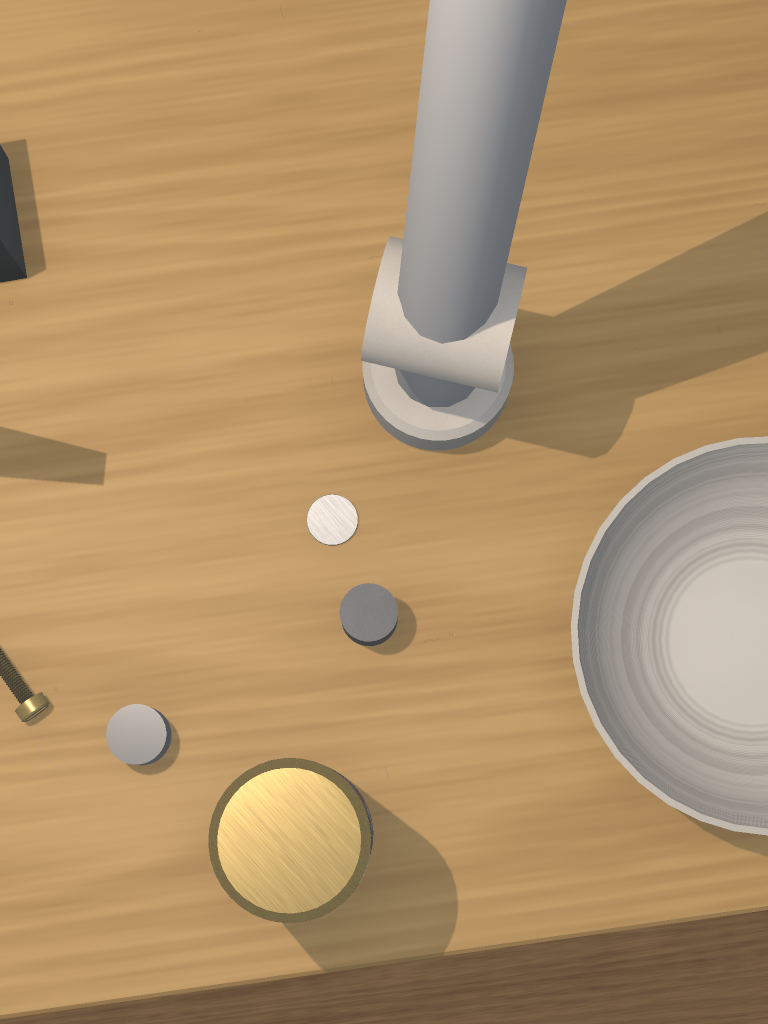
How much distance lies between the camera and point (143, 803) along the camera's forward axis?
0.926 metres

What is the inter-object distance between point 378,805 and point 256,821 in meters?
0.132

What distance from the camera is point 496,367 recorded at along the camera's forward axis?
31.69 inches

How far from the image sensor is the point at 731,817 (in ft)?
2.884

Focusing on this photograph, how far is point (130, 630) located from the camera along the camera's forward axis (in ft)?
3.075

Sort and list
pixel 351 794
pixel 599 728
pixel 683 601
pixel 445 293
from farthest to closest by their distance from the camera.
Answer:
pixel 683 601
pixel 599 728
pixel 351 794
pixel 445 293

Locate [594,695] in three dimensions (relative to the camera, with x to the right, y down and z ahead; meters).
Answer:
(0.094, 0.082, 0.888)

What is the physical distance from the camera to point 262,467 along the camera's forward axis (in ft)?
3.111

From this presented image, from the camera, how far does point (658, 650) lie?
930 mm

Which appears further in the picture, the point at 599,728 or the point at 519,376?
the point at 519,376

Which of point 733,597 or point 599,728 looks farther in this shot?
point 733,597

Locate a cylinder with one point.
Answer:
(369, 614)

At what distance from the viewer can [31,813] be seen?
0.925 meters

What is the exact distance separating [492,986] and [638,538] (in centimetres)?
88.8

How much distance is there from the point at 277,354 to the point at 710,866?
31.5cm

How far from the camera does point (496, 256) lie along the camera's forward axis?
0.736 meters

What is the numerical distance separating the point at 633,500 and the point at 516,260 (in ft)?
0.468

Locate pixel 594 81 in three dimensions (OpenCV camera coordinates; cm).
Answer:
(10.3, -21.1, 97.5)
